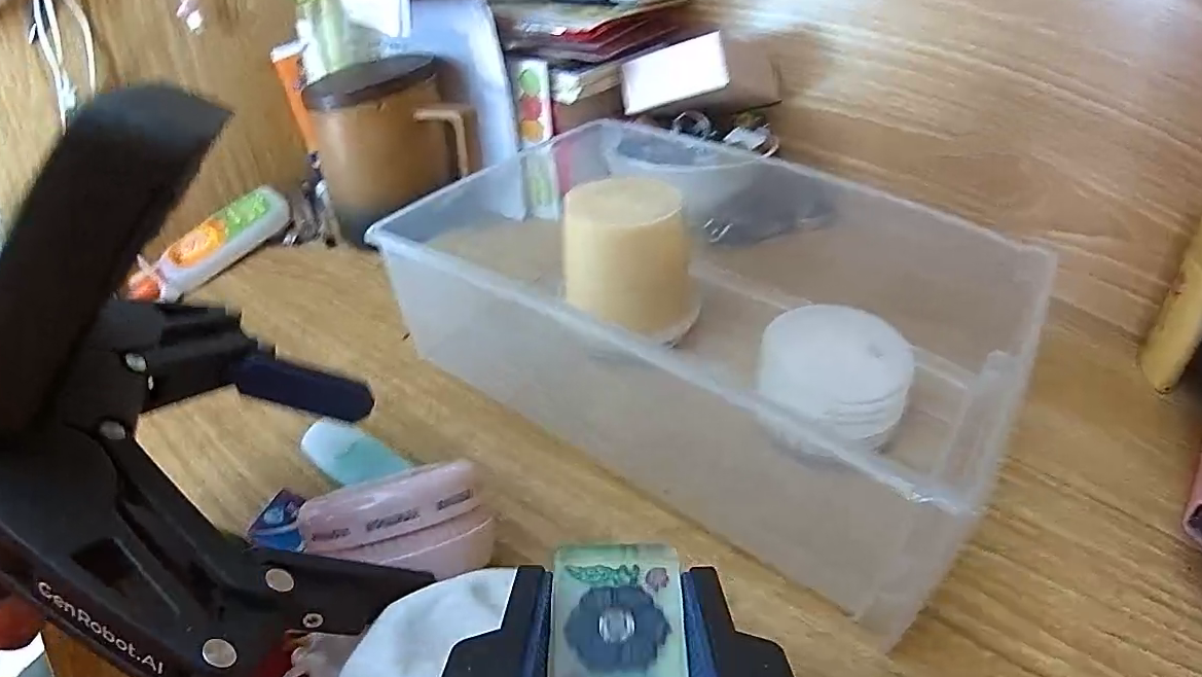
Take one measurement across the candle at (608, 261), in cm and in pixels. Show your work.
True size: about 5.8 cm
Edge pixels: (561, 264), (693, 258)
Apparent size = sqrt((693 - 561)^2 + (264 - 258)^2) = 132 px
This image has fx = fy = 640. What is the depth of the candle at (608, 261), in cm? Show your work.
Distance = focal length * true size / apparent size = 640 * 5.8 / 132 = 28.1 cm
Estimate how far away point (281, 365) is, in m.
0.206
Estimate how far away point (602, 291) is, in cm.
27.6
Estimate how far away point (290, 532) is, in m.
0.226
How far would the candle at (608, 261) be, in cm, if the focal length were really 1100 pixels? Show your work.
Distance = focal length * true size / apparent size = 1100 * 5.8 / 132 = 48.3 cm
